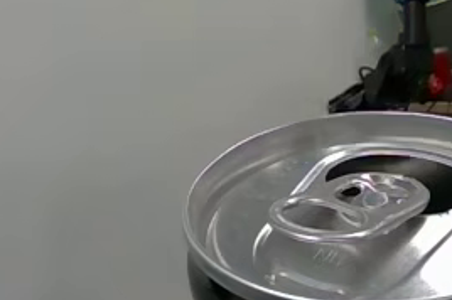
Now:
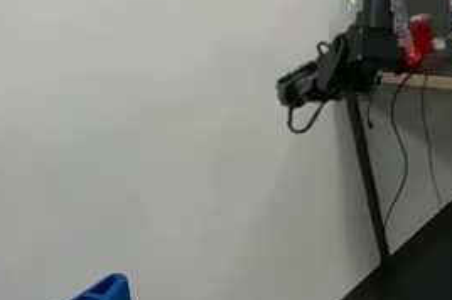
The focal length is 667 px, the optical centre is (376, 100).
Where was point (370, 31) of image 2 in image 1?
[410, 47]
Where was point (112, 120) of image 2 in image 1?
[167, 157]
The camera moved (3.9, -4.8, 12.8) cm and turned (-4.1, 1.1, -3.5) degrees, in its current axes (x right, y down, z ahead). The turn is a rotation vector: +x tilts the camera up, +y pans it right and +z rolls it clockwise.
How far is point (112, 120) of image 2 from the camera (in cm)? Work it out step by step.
In image 1: (167, 157)
Lens distortion: small
Corrected for the turn = (167, 157) rotated by (4.1, -1.1, 3.5) degrees = (152, 96)
Parallax in x = 152 - 112 = 40 px
Pixels from centre = 152 - 376 = -224 px
Depth = (focal length * move right - pixels from centre * move ahead) / parallax = (667 * 3.9 - (-224) * 12.8) / 40 = (2601.3 - (-2867.2)) / 40 = 5468.5 / 40 = 136.7 cm
